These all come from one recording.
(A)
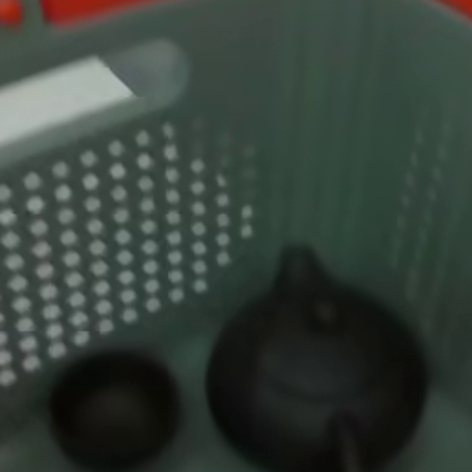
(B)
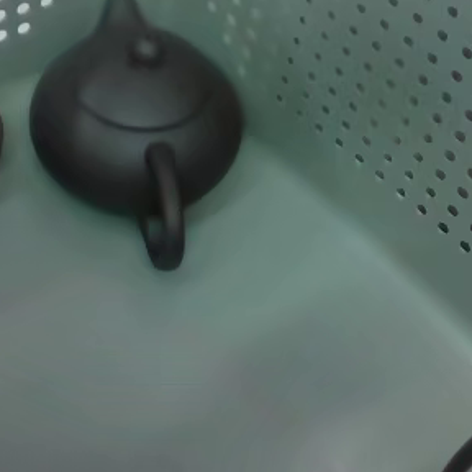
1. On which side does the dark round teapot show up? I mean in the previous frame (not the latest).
right
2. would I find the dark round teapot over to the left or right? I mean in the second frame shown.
left
